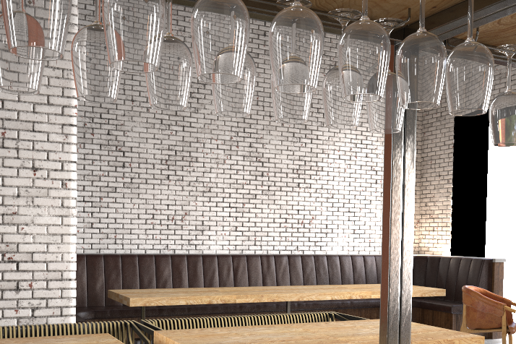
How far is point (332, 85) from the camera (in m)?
1.488
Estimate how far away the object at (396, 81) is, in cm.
159.7
